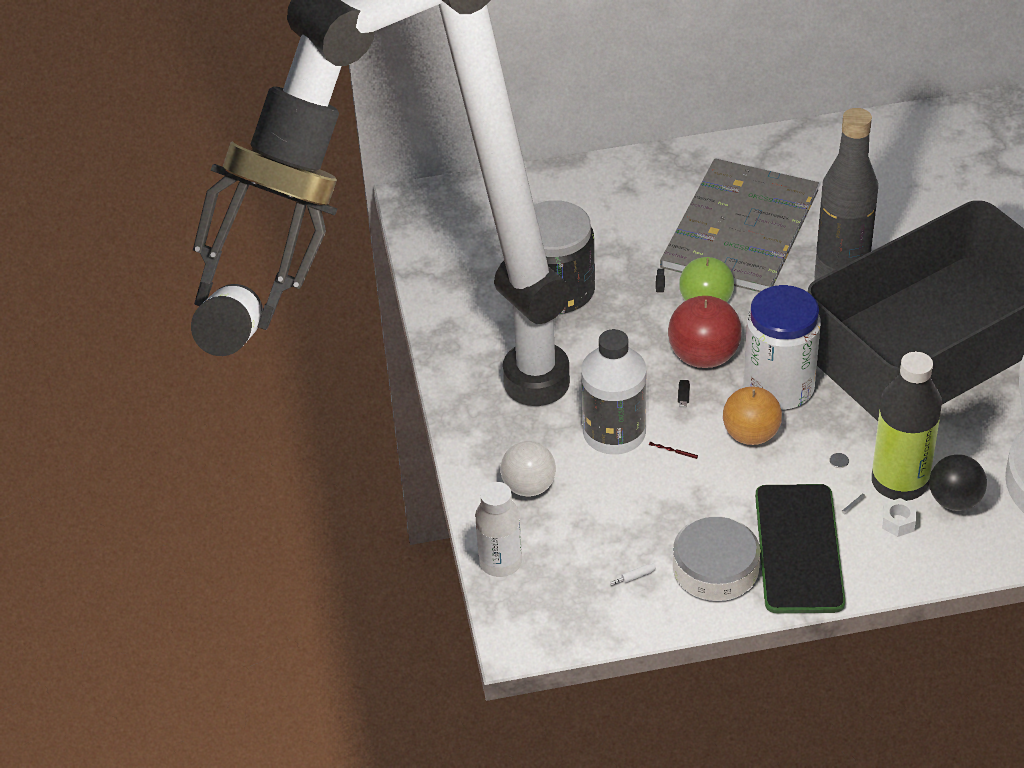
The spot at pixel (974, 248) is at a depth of 2.27 metres.
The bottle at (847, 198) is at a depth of 2.15 metres.
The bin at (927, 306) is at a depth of 2.23 metres.
